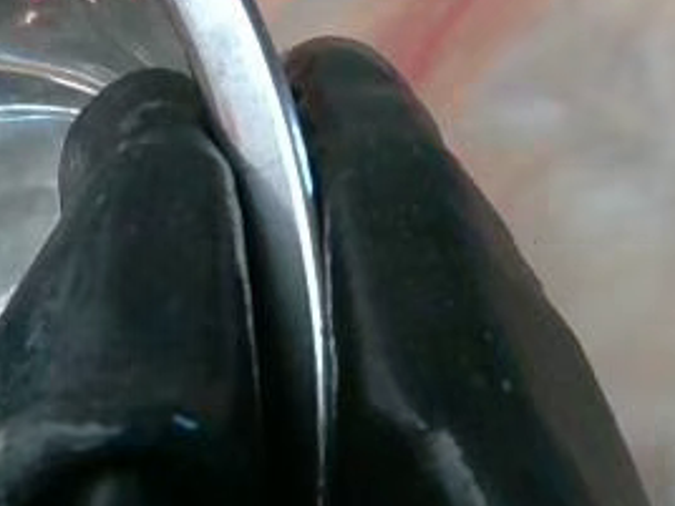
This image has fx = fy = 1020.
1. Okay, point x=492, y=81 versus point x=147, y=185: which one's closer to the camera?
Looks like point x=147, y=185.
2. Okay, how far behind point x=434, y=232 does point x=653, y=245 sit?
Roughly 4.1 inches farther from the camera.
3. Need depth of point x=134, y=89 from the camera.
It's roughly 3.1 inches from the lens.
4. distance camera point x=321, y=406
The camera is 2.5 inches from point x=321, y=406.
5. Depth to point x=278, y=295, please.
The camera is 2.6 inches from point x=278, y=295.
